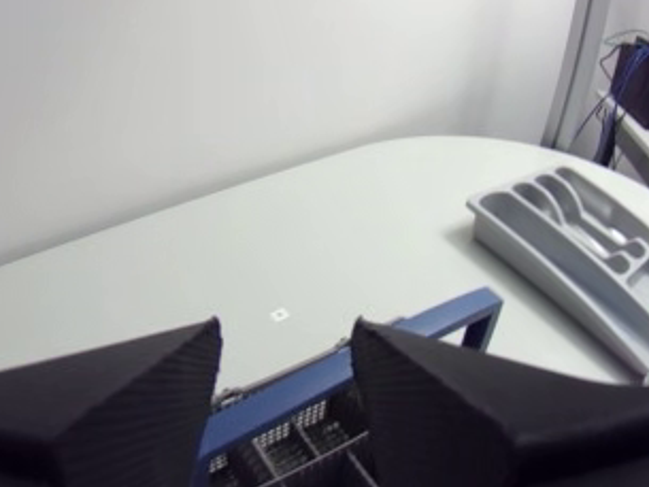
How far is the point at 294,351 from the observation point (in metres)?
0.503

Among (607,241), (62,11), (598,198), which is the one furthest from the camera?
(598,198)

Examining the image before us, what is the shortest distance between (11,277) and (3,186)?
12.1cm

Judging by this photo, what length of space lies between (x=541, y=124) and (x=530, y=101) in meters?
0.164

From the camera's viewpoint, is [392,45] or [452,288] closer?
[452,288]

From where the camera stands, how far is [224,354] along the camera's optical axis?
1.616 ft

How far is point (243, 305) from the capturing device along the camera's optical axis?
21.72 inches

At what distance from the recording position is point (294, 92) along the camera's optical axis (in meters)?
0.748

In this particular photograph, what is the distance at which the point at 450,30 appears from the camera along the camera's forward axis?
90.5cm

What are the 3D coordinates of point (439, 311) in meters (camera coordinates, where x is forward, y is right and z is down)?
(0.265, 0.065, 0.039)

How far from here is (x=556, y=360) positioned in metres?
0.512

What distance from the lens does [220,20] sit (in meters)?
0.594

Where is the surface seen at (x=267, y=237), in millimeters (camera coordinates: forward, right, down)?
(655, -78, -8)

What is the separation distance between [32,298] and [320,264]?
369mm

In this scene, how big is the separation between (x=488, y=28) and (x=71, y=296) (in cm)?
99.2

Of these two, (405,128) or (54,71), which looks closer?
(54,71)

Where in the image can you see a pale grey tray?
(586,245)

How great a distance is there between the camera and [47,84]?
489 millimetres
